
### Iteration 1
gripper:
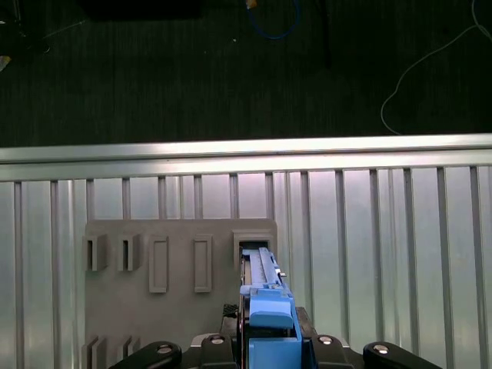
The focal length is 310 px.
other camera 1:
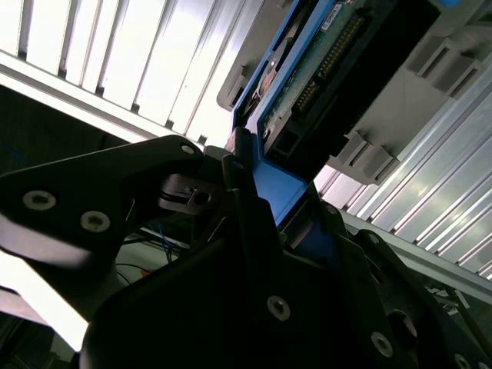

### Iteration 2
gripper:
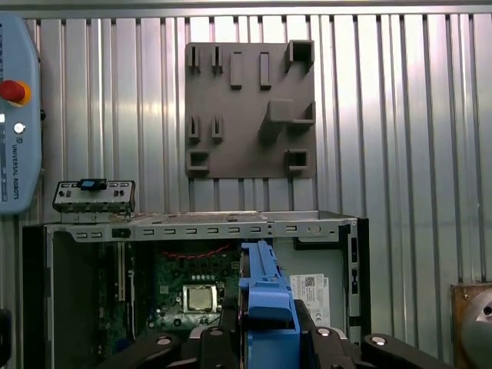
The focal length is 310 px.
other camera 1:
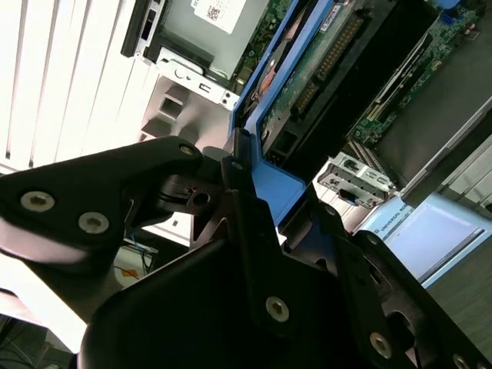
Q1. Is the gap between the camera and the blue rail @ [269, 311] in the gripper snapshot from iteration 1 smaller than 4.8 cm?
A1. No

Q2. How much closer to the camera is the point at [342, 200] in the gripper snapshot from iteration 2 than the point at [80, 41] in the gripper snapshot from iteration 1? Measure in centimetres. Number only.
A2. 65.9

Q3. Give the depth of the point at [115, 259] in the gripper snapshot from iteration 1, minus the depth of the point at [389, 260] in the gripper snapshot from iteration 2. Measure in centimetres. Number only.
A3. -17.4

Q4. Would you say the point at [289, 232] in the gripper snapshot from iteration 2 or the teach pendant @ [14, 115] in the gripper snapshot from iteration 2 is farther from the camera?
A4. teach pendant @ [14, 115] in the gripper snapshot from iteration 2

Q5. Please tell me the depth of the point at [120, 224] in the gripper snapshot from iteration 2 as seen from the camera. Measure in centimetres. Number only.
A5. 31.3

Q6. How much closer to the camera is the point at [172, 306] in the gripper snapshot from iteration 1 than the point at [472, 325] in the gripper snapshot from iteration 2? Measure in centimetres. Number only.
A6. 14.0

